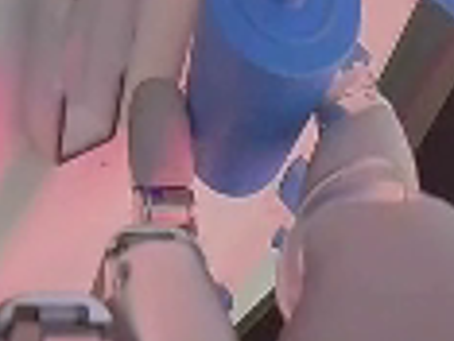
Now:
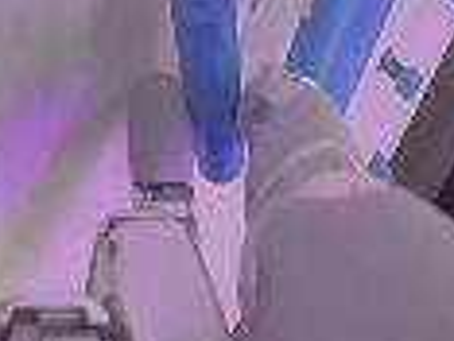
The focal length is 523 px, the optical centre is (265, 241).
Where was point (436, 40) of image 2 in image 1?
[392, 16]
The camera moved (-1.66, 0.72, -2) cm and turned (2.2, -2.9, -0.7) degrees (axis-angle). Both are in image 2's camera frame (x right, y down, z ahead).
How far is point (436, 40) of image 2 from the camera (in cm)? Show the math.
Match in image 1: (392, 16)
Lens distortion: too large to triangulate
Depth ≈ 30.6 cm
